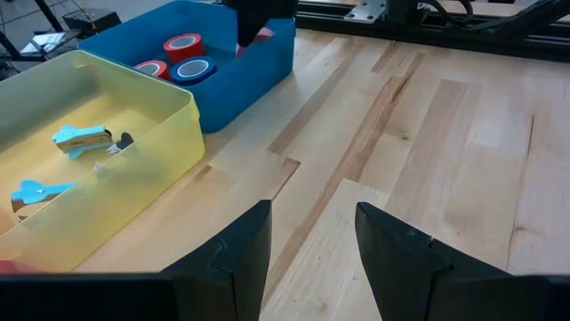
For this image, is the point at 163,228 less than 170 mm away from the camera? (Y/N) N
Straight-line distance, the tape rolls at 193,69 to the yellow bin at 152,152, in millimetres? 190 mm
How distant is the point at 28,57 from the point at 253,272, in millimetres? 3375 mm
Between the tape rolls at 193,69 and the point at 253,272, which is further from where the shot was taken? The tape rolls at 193,69
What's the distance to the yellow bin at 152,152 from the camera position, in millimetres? 247 mm
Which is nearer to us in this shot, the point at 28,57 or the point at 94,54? The point at 94,54
